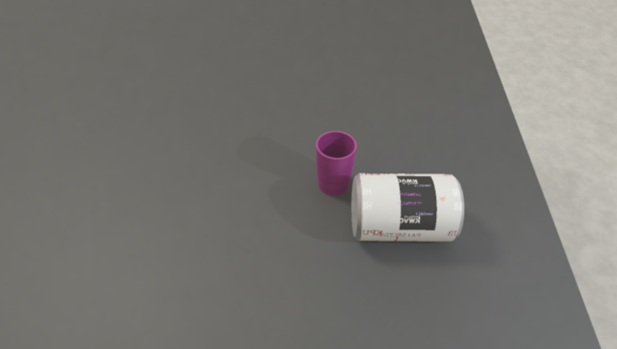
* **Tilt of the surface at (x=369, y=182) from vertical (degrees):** 84
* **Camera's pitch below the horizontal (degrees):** 48
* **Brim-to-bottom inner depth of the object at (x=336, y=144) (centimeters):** 6.7
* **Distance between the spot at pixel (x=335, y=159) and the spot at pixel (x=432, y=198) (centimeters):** 11.2
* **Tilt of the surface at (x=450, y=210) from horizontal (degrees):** 42
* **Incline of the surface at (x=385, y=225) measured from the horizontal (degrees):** 69
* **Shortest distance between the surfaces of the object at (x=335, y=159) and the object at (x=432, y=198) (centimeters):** 1.4
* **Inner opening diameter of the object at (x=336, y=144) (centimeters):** 4.3
